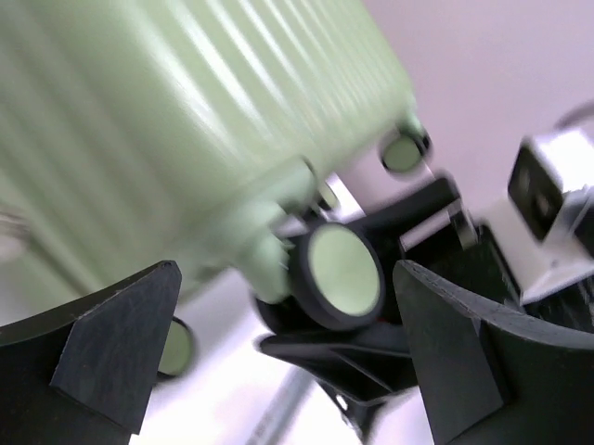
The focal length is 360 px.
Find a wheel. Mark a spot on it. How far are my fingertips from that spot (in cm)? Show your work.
Where the fingertips would meet: pixel (285, 267), depth ~ 14.9 cm
Wheel: pixel (337, 280), depth ~ 18.4 cm
Ahead = object depth - fingertip depth = 18.4 - 14.9 = 3.5 cm
Right of the fingertips ~ 2.5 cm
Down from the fingertips ~ 1.0 cm
Distance = sqrt(ahead**2 + right**2 + down**2) = sqrt(3.5**2 + 2.5**2 + 1.0**2) = 4.4 cm
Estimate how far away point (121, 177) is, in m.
0.178
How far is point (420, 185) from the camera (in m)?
0.236
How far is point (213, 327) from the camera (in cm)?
38.8
